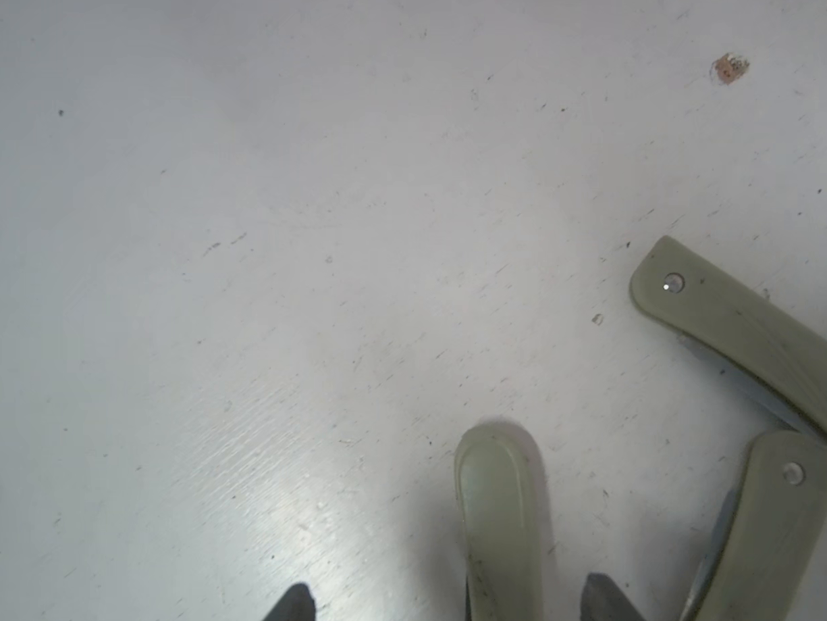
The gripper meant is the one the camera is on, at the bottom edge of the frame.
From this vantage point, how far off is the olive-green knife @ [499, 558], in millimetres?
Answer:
126 mm
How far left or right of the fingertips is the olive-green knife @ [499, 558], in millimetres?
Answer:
right 22 mm
